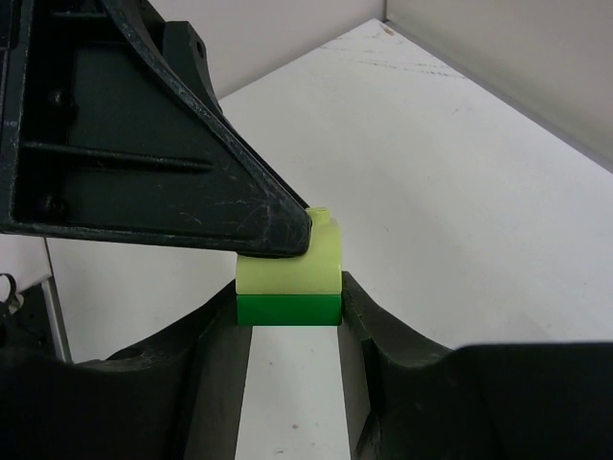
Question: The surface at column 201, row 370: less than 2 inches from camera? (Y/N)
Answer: N

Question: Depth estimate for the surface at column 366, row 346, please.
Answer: approx. 3.0 inches

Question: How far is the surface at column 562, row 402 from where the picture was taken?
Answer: approx. 1.2 inches

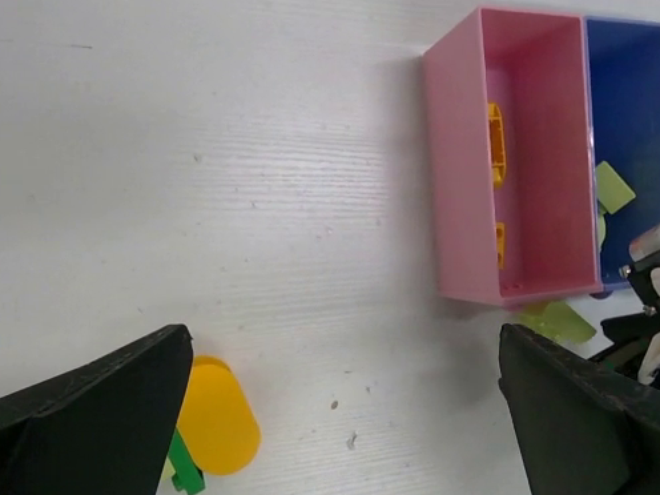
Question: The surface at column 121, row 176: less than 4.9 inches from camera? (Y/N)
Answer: N

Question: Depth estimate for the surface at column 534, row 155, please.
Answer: approx. 14.0 inches

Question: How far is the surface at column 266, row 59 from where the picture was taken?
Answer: approx. 12.9 inches

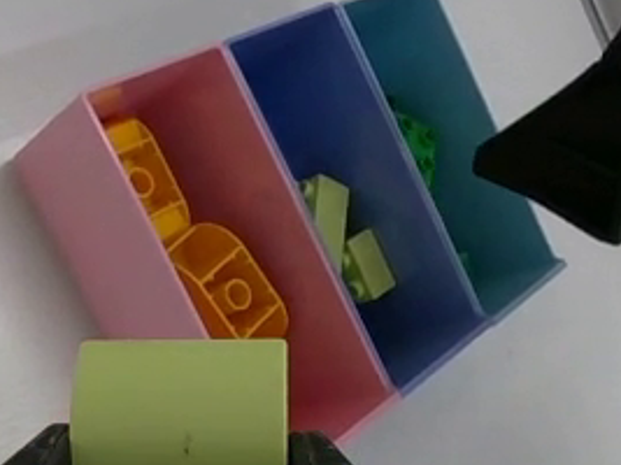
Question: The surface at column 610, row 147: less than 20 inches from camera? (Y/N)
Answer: Y

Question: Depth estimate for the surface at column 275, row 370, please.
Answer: approx. 5.4 inches

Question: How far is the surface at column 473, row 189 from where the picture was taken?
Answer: approx. 20.0 inches

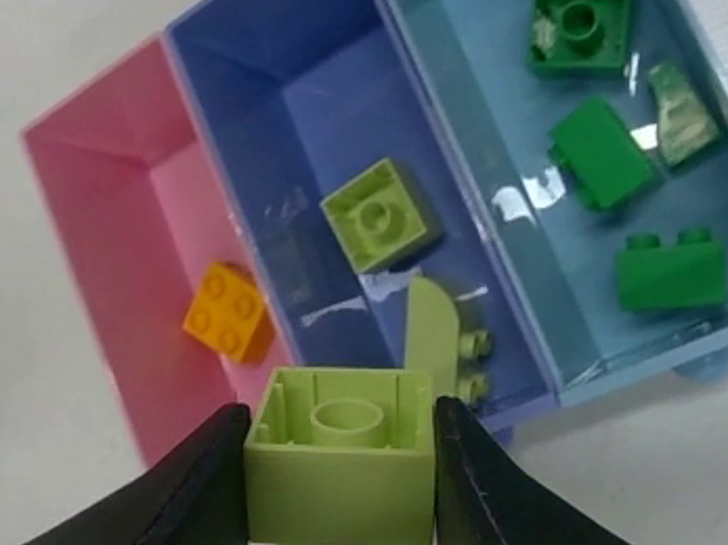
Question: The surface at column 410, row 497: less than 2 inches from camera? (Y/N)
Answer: N

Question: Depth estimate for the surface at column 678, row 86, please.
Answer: approx. 10.7 inches

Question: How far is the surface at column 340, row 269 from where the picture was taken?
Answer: approx. 12.6 inches

